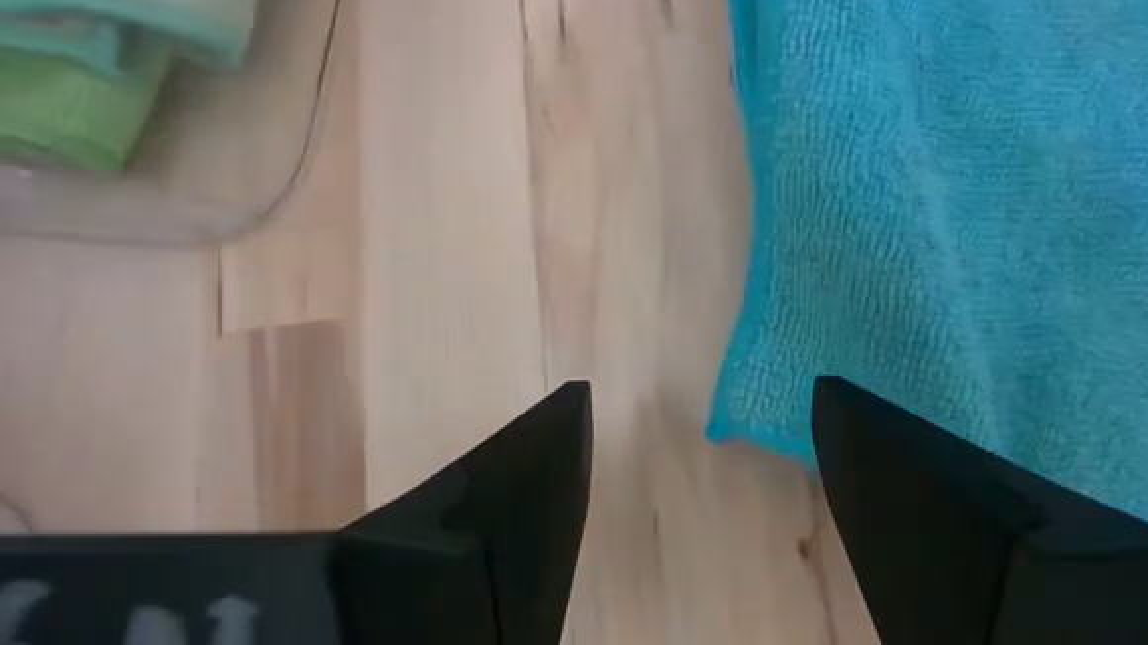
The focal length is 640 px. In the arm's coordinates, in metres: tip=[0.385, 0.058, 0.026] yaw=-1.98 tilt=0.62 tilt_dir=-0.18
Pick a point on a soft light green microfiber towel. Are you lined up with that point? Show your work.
Soft light green microfiber towel: at (72, 109)
Where the gripper would land, going straight down: (707, 416)
Error right in the image ≈ -0.147 m
Error up in the image ≈ 0.072 m
Image right, in the arm's axes = (cos(yaw), sin(yaw)) = (cos(-1.98), sin(-1.98)) = (-0.398, -0.917)
Image up, in the arm's axes = (-sin(yaw), cos(yaw)) = (0.917, -0.398)
Move = error right × image right + error up × image up = -0.147 × (-0.398, -0.917) + 0.072 × (0.917, -0.398) = (0.125, 0.106) m
Target = tip + move = (0.385, 0.058) + (0.125, 0.106) = (0.510, 0.164) m
Length of the move = √(0.125² + 0.106²) = 0.164 m
Lined up (within 0.02 m)? 0.164 ≥ 0.02, so no
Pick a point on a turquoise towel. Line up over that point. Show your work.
Turquoise towel: at (1004, 80)
Where the gripper would land, going straight down: (707, 416)
Error right in the image ≈ 0.067 m
Error up in the image ≈ 0.070 m
Image right, in the arm's axes = (cos(yaw), sin(yaw)) = (cos(-1.98), sin(-1.98)) = (-0.398, -0.917)
Image up, in the arm's axes = (-sin(yaw), cos(yaw)) = (0.917, -0.398)
Move = error right × image right + error up × image up = 0.067 × (-0.398, -0.917) + 0.070 × (0.917, -0.398) = (0.038, -0.089) m
Target = tip + move = (0.385, 0.058) + (0.038, -0.089) = (0.423, -0.031) m
Length of the move = √(0.038² + (-0.089)²) = 0.097 m
Lined up before moving (within 0.02 m)? 0.097 ≥ 0.02, so no
